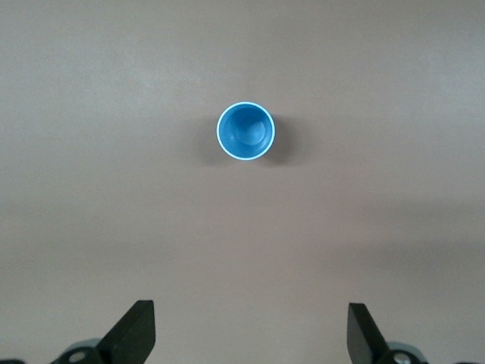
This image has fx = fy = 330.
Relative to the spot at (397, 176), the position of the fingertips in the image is lower.
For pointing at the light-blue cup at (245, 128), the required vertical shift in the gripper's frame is up.
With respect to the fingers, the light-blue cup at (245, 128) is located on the left.
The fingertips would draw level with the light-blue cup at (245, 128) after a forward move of 40.3 centimetres.
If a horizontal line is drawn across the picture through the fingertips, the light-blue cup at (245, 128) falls above it.
